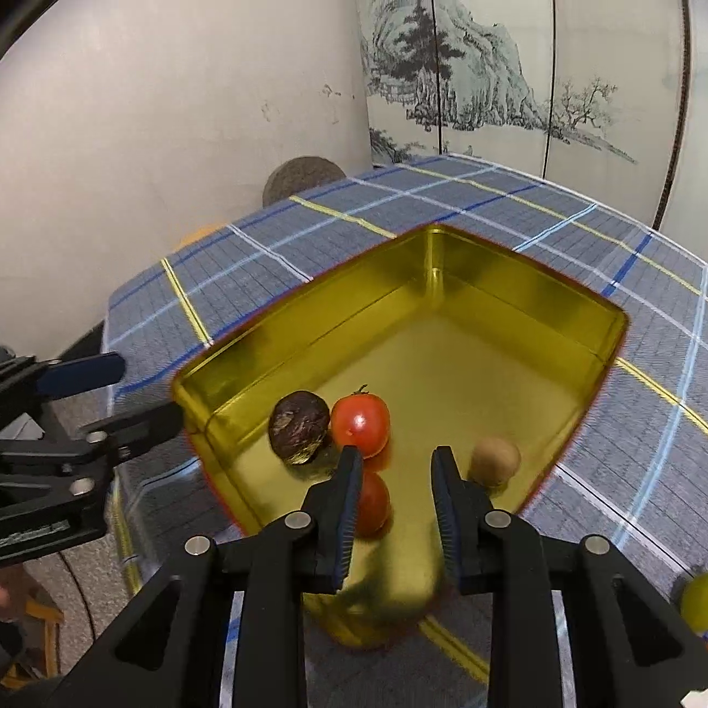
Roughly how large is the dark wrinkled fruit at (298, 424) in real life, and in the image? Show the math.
Real size ≈ 3.9 cm
Edges: (281, 458), (314, 393)
Size in pixels = sqrt((314 - 281)^2 + (458 - 393)^2) = 73 px
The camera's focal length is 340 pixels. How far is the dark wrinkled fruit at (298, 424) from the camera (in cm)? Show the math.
Distance from the camera = focal length * real size / size in pixels = 340 * 3.9 / 73 = 18.2 cm
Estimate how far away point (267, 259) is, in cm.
33.7
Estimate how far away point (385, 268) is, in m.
0.247
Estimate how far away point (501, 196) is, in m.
0.425
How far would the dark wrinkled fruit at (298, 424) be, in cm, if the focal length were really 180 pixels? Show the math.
Distance from the camera = focal length * real size / size in pixels = 180 * 3.9 / 73 = 9.6 cm
